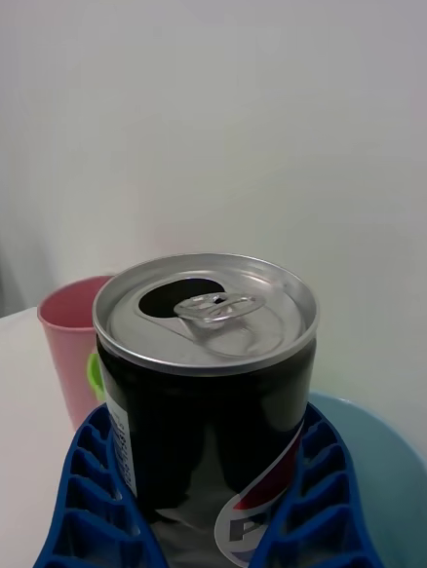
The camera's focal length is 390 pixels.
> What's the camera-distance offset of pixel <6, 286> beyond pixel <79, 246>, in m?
My estimate is 0.817 meters.
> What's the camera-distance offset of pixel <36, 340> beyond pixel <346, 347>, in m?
My estimate is 0.471 meters.
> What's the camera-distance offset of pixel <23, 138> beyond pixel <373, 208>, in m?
My estimate is 0.587 meters.
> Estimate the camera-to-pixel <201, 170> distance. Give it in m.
Close to 0.450 meters.
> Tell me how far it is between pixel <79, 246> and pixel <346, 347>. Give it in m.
The distance is about 0.631 meters.
